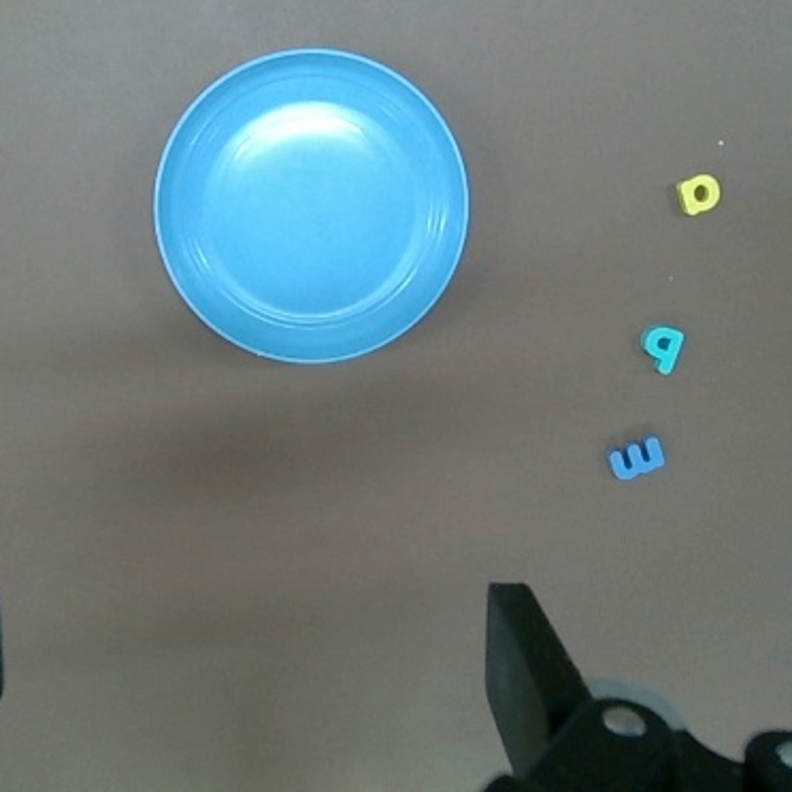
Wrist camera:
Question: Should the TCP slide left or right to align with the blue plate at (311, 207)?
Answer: Should be right.

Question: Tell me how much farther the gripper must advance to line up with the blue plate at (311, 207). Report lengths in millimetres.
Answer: Close to 381 mm.

